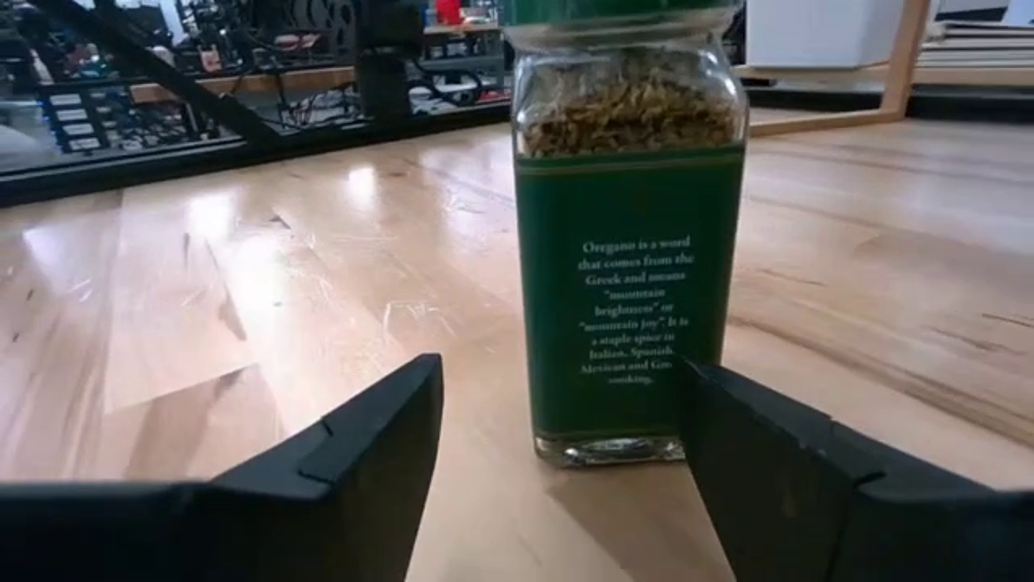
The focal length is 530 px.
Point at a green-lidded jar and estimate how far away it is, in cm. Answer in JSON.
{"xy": [630, 97], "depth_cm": 9.1}
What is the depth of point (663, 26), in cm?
8.8
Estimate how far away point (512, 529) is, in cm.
11.0
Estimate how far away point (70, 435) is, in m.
0.148
